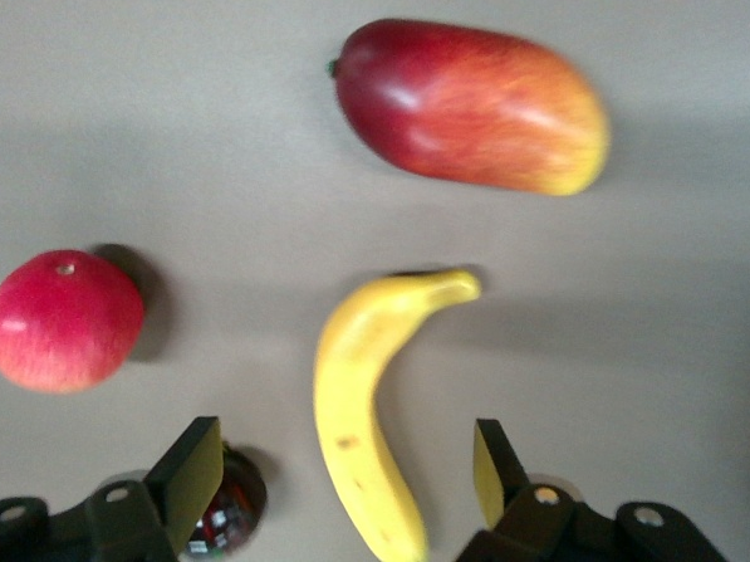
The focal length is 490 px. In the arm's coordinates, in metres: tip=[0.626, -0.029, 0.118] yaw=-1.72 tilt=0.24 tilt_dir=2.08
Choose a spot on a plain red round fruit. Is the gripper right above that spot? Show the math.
Plain red round fruit: pixel (59, 321)
Spot straight below the gripper: (389, 346)
Offset right in the image ≈ -0.165 m
Offset up in the image ≈ 0.018 m
Image right, in the arm's axes = (cos(yaw), sin(yaw)) = (cos(-1.72), sin(-1.72)) = (-0.149, -0.989)
Image up, in the arm's axes = (-sin(yaw), cos(yaw)) = (0.989, -0.149)
Move = offset right × image right + offset up × image up = -0.165 × (-0.149, -0.989) + 0.018 × (0.989, -0.149) = (0.042, 0.161) m
Target = tip + move = (0.626, -0.029) + (0.042, 0.161) = (0.668, 0.132) m
Distance to move = √(0.042² + 0.161²) = 0.166 m
Lined up (within 0.02 m)? 0.166 ≥ 0.02, so no
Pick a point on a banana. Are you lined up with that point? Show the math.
Banana: pixel (361, 386)
Spot straight below the gripper: (389, 346)
Offset right in the image ≈ -0.015 m
Offset up in the image ≈ -0.022 m
Image right, in the arm's axes = (cos(yaw), sin(yaw)) = (cos(-1.72), sin(-1.72)) = (-0.149, -0.989)
Image up, in the arm's axes = (-sin(yaw), cos(yaw)) = (0.989, -0.149)
Move = offset right × image right + offset up × image up = -0.015 × (-0.149, -0.989) + (-0.022) × (0.989, -0.149) = (-0.020, 0.018) m
Target = tip + move = (0.626, -0.029) + (-0.020, 0.018) = (0.606, -0.011) m
Distance to move = √((-0.020)² + 0.018²) = 0.027 m
Lined up (within 0.02 m)? 0.027 ≥ 0.02, so no
